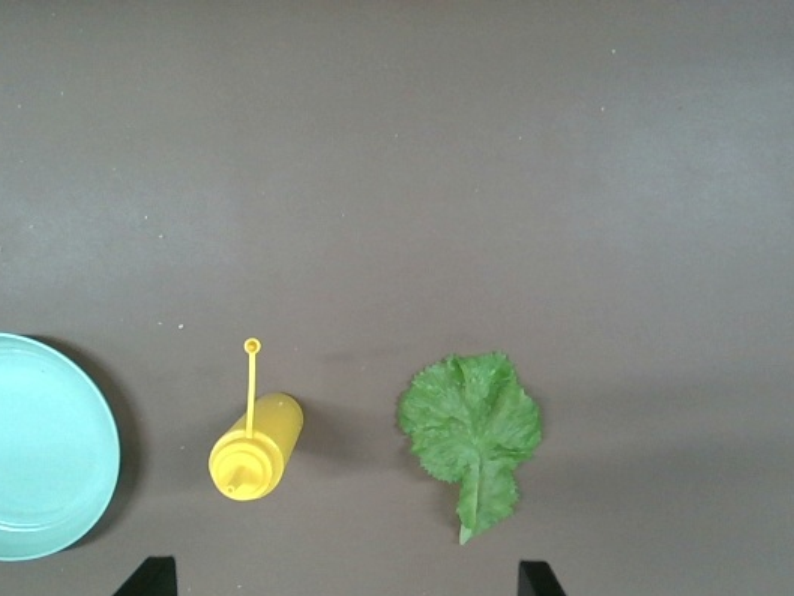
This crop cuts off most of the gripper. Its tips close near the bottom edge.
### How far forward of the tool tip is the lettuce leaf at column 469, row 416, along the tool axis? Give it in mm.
332 millimeters.

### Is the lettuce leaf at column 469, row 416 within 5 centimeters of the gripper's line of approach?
No.

